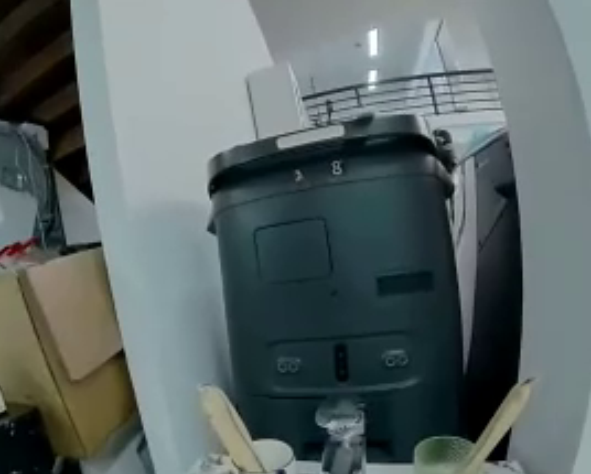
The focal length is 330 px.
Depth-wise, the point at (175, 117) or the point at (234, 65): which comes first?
the point at (175, 117)
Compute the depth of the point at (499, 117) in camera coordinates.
4976 mm
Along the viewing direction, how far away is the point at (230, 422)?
322 mm
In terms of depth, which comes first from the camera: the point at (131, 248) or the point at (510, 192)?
the point at (131, 248)
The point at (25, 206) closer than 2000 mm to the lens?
yes
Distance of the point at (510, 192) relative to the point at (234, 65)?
1547 mm
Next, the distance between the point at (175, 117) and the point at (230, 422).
933 mm
